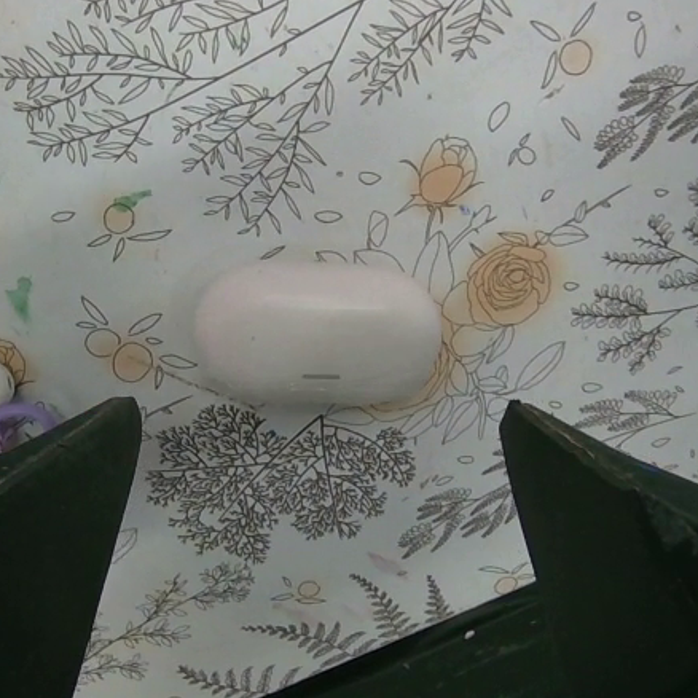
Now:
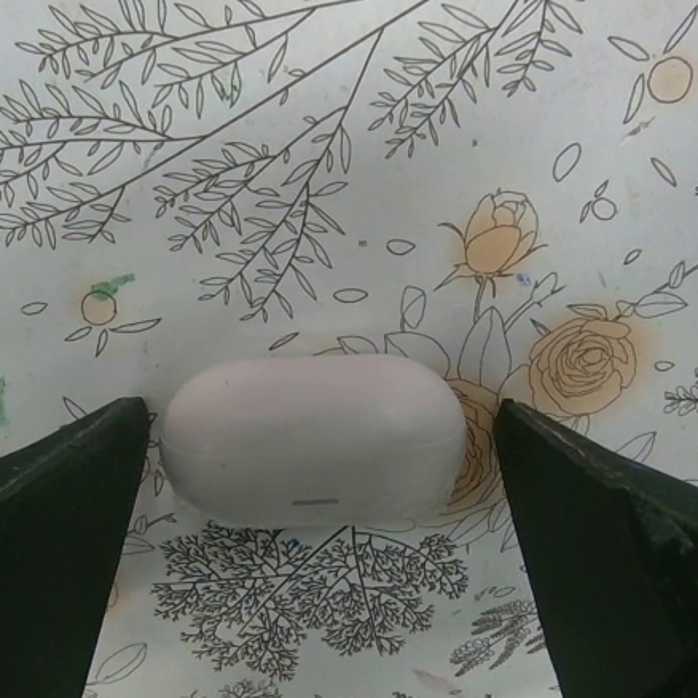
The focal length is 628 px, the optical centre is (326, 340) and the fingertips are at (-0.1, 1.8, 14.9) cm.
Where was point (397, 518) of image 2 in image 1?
[360, 412]
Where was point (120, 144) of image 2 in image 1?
[147, 79]
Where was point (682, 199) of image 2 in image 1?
[584, 151]
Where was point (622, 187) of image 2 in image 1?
[540, 139]
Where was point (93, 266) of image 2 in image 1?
[117, 182]
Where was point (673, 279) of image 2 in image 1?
[577, 215]
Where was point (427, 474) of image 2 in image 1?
[403, 370]
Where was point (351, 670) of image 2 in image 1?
[315, 553]
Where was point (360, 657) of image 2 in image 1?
[323, 541]
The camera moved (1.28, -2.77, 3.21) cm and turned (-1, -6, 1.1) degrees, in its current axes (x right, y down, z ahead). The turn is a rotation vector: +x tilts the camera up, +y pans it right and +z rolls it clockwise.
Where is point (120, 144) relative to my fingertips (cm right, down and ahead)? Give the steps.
Same point in image 1: (147, 79)
Lens distortion: small
Without the rotation = (147, 79) rotated by (1, 6, -1.1) degrees = (210, 75)
Shift in x = 210 − 120 = 90 px
Pixels from centre = 210 − 326 = -116 px
Depth = (focal length × move right − pixels from centre × move ahead) / shift = (628 × 1.28 − (-116) × 3.21) / 90 = (803.84 − (-372.36)) / 90 = 1176.2 / 90 = 13.1 cm
Right of the camera = (x − centre x) × depth / focal length = (120 − 326) × 13.1 / 628 = -4.3 cm
Down from the camera = (y − centre y) × depth / focal length = (144 − 340) × 13.1 / 628 = -4.1 cm
From the fingertips = (right, down, depth) − fingertips = (-4.3, -4.1, 13.1) − (-0.1, 1.8, 14.9) = (-4.2, -5.9, -1.8) cm
Between the fingers? no
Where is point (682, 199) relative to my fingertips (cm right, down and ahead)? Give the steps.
Same point in image 1: (584, 151)
Lens distortion: small
Without the rotation = (584, 151) rotated by (1, 6, -1.1) degrees = (662, 123)
Shift in y = 123 − 199 = -76 px
Pixels from centre = 123 − 340 = -217 px
Depth = (focal length × move down − pixels from centre × move ahead) / shift = (628 × (-2.77) − (-217) × 3.21) / (-76) = (-1739.56 − (-696.57)) / (-76) = -1042.99 / (-76) = 13.7 cm
Right of the camera = (x − centre x) × depth / focal length = (682 − 326) × 13.7 / 628 = 7.8 cm
Down from the camera = (y − centre y) × depth / focal length = (199 − 340) × 13.7 / 628 = -3.1 cm
From the fingertips = (right, down, depth) − fingertips = (7.8, -3.1, 13.7) − (-0.1, 1.8, 14.9) = (7.9, -4.9, -1.2) cm
Between the fingers? no
